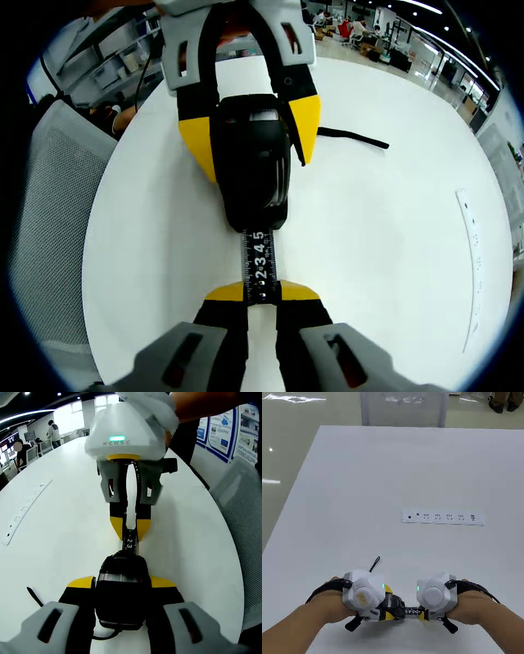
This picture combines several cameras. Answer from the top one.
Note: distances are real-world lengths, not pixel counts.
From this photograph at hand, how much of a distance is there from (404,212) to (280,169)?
0.151 m

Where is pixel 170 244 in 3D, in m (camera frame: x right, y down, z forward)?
(-0.087, 0.039, 0.139)

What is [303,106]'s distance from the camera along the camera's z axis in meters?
0.092

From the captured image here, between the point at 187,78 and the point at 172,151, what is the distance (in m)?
0.132

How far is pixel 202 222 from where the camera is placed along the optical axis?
14.7 centimetres

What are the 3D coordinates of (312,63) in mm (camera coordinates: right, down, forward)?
(29, -84, 77)

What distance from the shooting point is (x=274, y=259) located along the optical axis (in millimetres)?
120

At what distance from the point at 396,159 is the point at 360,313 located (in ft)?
0.609

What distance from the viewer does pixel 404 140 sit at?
0.187 m

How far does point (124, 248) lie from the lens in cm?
13.6

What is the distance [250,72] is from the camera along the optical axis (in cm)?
28.2

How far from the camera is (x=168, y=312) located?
11.1cm

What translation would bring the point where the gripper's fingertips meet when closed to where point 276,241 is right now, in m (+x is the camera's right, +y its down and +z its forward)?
(0.005, -0.030, 0.012)

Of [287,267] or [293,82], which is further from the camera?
[287,267]

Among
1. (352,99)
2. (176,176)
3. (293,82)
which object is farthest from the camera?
(352,99)

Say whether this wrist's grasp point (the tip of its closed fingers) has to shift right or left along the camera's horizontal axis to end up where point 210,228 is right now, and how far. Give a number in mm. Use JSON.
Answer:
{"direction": "left", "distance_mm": 51}

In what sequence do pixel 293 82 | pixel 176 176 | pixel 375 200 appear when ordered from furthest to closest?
pixel 176 176 → pixel 375 200 → pixel 293 82

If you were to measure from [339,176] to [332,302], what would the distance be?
0.384 ft

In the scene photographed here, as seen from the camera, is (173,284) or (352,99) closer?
(173,284)

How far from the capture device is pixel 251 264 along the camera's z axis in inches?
4.60

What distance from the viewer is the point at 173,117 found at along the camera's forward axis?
22.6 cm

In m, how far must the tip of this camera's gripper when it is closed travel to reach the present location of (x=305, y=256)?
0.034

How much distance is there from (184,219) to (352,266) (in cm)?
15.5

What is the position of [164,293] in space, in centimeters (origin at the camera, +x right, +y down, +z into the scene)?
(-8.9, 8.2, 11.9)

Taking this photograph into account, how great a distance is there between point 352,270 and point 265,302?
0.075 meters

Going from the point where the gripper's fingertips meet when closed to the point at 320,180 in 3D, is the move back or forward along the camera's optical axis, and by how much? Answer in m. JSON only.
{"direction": "forward", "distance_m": 0.035}
